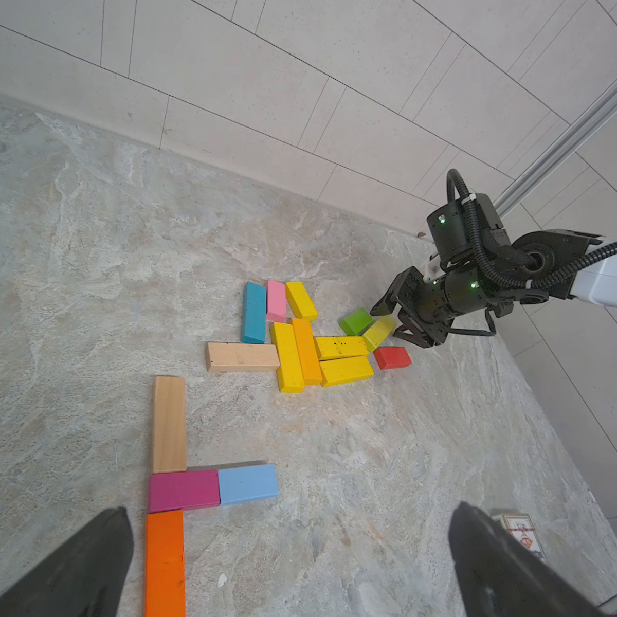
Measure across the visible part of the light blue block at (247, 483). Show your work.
True size: about 5.5 cm
Edges: (219, 487), (276, 480)
Size in the image = sqrt((276 - 219)^2 + (487 - 480)^2) = 57 px
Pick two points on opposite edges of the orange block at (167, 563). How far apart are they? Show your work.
True size: about 2.9 cm
Edges: (145, 563), (184, 563)
Size in the image = 184 - 145 = 39 px
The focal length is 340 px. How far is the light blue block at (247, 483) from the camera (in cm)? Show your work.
Distance = focal length * true size / size in the image = 340 * 5.5 / 57 = 32.8 cm
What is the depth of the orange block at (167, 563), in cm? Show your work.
Distance = focal length * true size / size in the image = 340 * 2.9 / 39 = 25.3 cm
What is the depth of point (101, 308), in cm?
35.9
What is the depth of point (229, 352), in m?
0.39
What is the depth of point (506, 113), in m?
0.67
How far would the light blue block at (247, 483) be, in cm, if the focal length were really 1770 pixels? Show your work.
Distance = focal length * true size / size in the image = 1770 * 5.5 / 57 = 170.8 cm
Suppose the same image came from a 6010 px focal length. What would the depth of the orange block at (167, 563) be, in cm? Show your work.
Distance = focal length * true size / size in the image = 6010 * 2.9 / 39 = 446.9 cm
